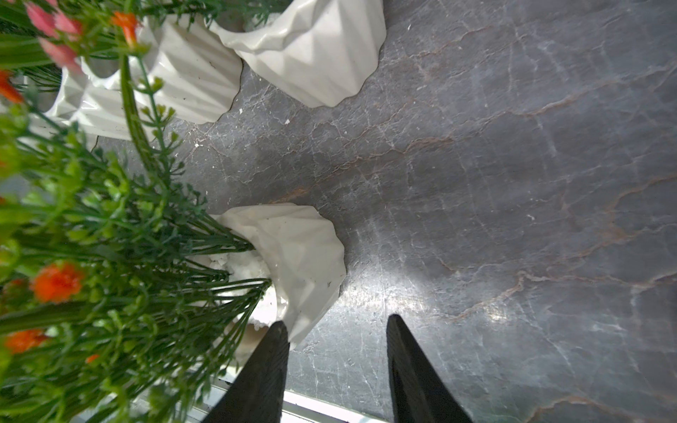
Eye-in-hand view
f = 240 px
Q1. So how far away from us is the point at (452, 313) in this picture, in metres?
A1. 0.156 m

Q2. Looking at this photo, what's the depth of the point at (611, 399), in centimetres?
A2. 12.7 cm

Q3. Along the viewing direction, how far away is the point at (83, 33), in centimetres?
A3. 7.3 cm

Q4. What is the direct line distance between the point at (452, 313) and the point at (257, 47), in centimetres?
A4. 18.5 cm

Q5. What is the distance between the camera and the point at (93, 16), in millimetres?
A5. 76 mm

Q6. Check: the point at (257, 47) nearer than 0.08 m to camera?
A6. no

